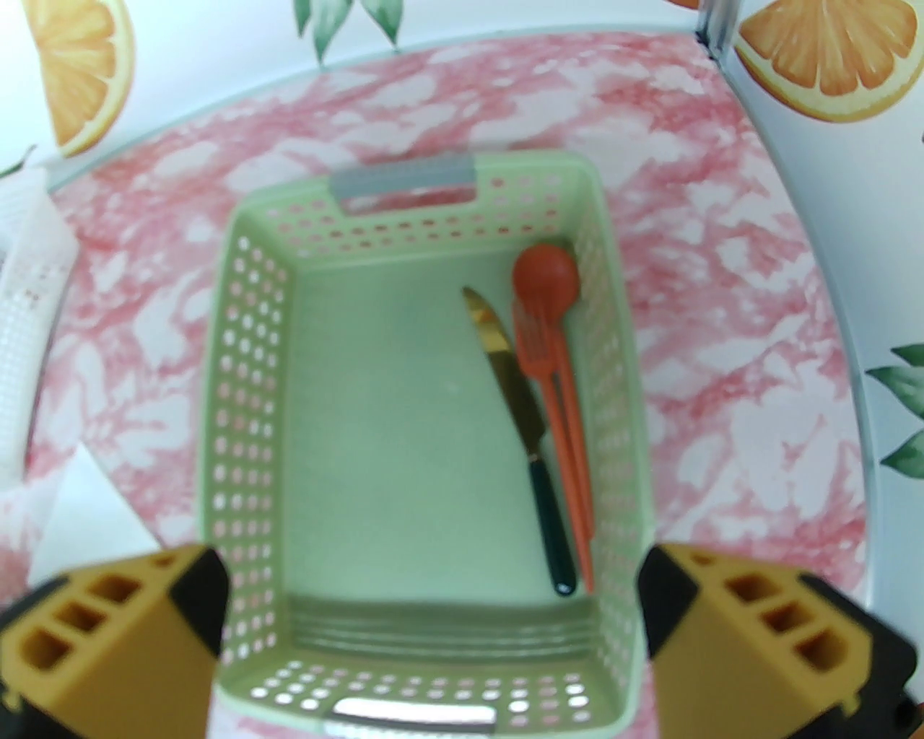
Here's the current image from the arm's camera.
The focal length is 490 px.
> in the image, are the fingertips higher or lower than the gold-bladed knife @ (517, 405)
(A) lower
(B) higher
A
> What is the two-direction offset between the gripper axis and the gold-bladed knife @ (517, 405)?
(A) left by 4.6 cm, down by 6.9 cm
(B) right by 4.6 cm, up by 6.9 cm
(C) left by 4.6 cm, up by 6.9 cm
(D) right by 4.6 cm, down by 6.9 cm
D
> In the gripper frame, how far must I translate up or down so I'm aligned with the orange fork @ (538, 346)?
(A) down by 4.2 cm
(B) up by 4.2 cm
A
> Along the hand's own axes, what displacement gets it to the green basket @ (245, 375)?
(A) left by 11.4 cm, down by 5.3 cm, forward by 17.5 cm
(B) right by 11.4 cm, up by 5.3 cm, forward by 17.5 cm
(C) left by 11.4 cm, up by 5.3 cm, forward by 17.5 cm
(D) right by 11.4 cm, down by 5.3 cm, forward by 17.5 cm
A
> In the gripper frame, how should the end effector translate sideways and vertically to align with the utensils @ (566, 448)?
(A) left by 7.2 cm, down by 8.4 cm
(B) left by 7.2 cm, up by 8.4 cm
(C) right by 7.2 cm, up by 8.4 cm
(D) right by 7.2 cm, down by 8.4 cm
D
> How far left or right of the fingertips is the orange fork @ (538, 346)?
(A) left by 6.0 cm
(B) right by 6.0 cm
B
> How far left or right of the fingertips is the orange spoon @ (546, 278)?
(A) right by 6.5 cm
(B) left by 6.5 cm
A
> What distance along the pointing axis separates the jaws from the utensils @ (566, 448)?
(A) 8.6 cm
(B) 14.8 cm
B
